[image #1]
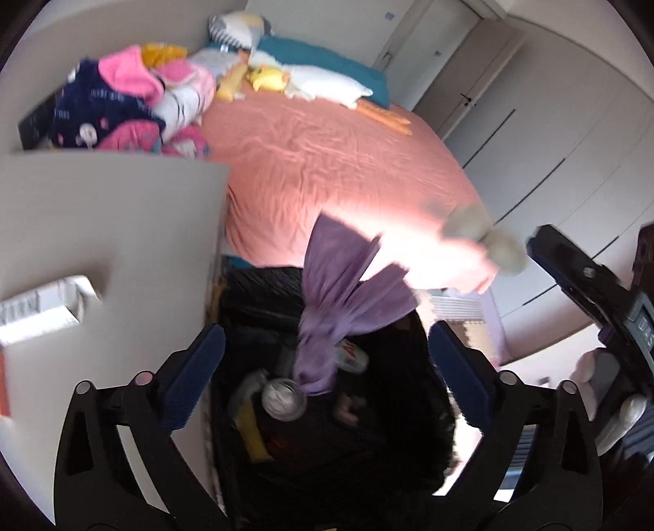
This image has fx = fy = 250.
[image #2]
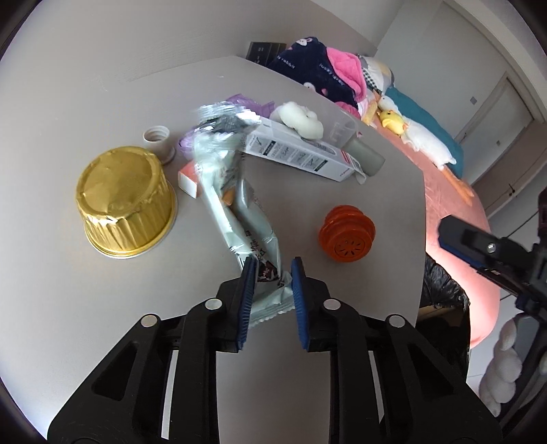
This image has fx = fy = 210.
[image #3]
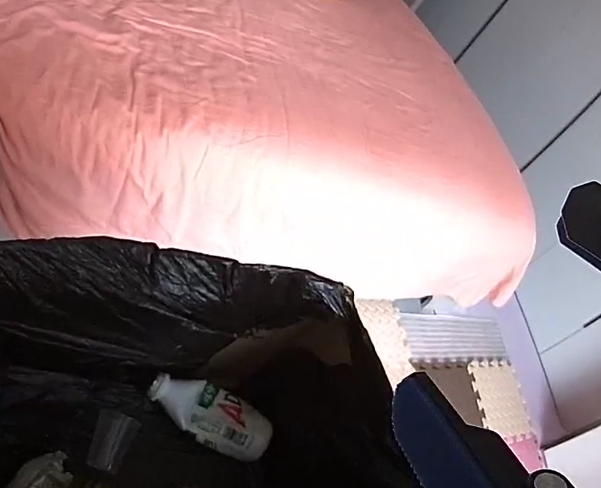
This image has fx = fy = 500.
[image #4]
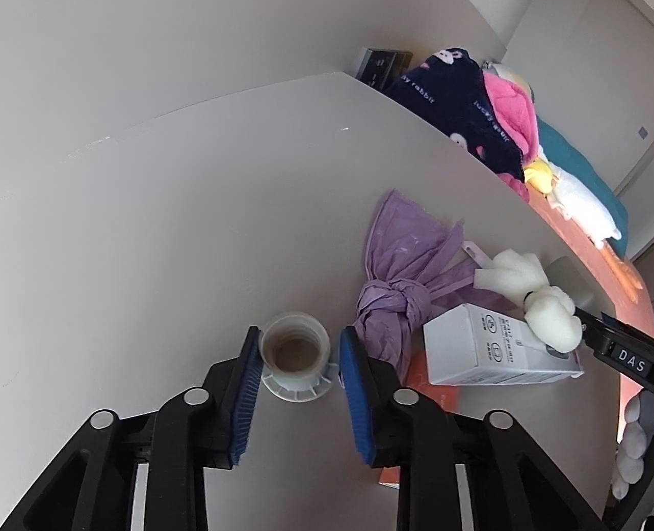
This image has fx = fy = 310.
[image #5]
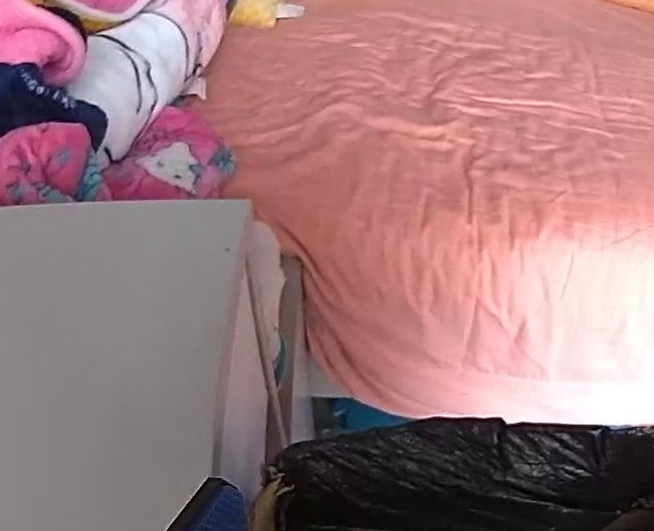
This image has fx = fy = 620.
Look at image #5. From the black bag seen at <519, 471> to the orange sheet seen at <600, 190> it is 58.0cm.
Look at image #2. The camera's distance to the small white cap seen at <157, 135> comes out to 15.2cm.
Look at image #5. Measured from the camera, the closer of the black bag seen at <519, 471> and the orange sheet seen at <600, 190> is the black bag.
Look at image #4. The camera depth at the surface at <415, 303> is 14.0cm.
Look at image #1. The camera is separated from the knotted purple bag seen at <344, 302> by 12.4cm.
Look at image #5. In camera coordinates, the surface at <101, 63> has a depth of 62.7cm.
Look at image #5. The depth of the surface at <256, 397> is 39.1cm.
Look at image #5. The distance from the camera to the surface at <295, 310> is 72.1cm.
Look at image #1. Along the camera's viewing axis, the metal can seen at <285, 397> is 41.2cm out.
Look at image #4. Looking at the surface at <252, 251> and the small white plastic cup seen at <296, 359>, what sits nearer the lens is the small white plastic cup seen at <296, 359>.
